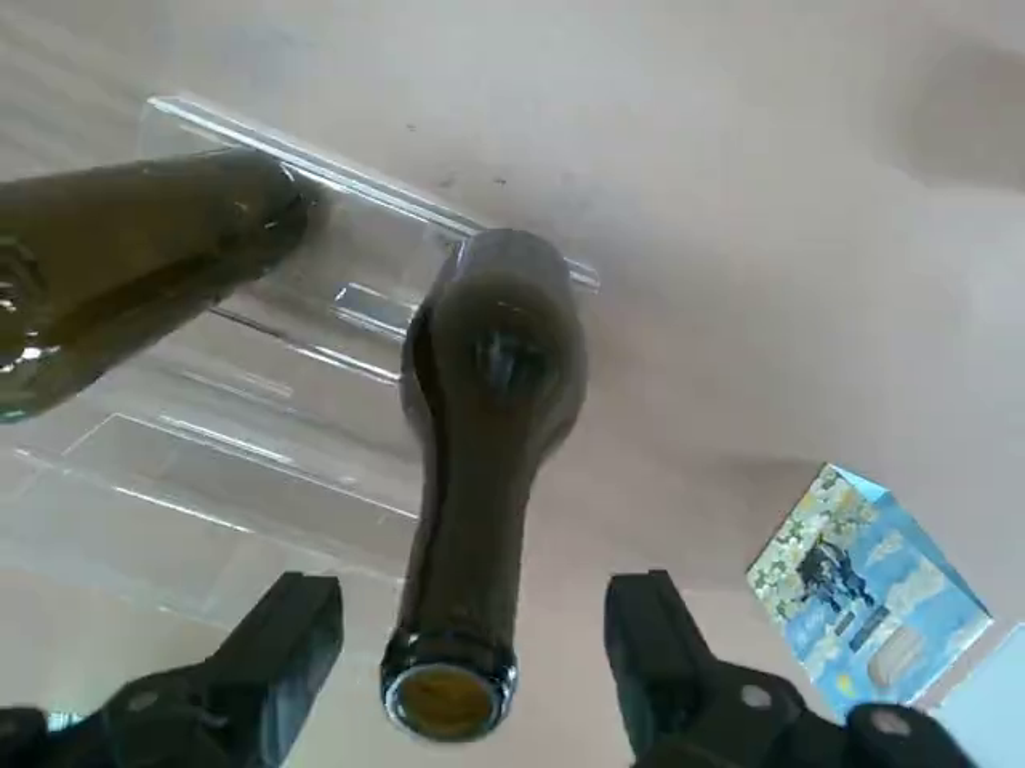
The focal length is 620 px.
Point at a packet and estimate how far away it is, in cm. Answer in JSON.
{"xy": [868, 594], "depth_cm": 40.2}
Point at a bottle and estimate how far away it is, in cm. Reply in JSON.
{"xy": [136, 264], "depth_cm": 22.3}
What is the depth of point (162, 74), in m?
0.371
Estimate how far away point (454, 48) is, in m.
0.364
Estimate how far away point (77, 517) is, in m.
0.500
